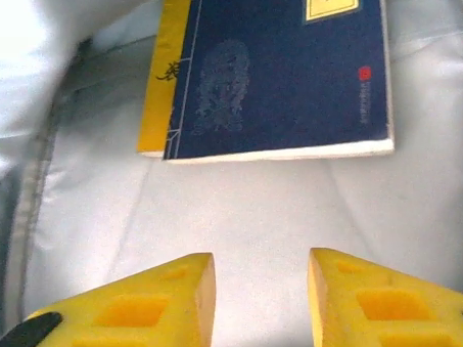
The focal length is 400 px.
Counting only the direction the gripper points, the dark blue book at pixel (277,47) is ahead of the jaw tips by 15.0 centimetres.
To line the gripper up with the dark blue book at pixel (277,47), it should move 1.0 centimetres to the right and 1.3 centimetres up.
